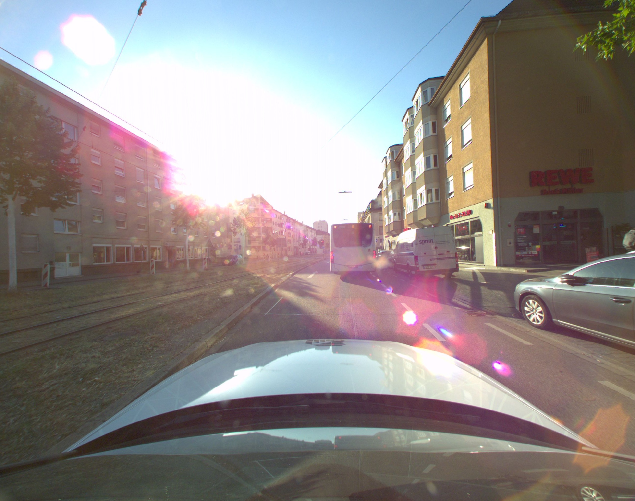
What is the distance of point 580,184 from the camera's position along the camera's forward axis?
12.6 metres

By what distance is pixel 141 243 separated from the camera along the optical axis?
2697 centimetres

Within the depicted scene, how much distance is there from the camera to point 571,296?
3692 mm

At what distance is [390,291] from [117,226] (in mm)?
29678

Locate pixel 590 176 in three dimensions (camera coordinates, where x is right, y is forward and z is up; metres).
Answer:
(14.09, 12.45, 3.76)

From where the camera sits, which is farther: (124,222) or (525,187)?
(124,222)

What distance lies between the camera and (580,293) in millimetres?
3581

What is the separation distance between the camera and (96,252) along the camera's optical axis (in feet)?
87.5

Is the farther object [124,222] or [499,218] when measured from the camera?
[124,222]

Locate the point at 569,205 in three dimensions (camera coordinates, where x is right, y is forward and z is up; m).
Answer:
(13.15, 12.61, 2.28)

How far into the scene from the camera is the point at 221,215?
44.8m

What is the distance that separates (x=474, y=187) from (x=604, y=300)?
1341cm

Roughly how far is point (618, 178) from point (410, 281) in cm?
1245

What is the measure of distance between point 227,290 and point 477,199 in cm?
1478

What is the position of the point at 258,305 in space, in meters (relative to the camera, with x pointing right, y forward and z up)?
(-1.82, 6.85, -1.60)

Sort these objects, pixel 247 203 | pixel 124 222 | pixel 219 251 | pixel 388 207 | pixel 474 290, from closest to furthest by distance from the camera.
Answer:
1. pixel 474 290
2. pixel 124 222
3. pixel 388 207
4. pixel 219 251
5. pixel 247 203

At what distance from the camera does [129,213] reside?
25471 millimetres

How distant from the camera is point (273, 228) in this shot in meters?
76.9

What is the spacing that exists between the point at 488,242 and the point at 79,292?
66.0 ft

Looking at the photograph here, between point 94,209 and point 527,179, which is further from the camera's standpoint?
point 94,209

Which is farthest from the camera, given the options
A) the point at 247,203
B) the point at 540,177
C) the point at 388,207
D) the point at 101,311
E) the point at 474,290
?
the point at 247,203

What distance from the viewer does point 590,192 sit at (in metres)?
12.5

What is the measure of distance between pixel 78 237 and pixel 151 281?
13143mm
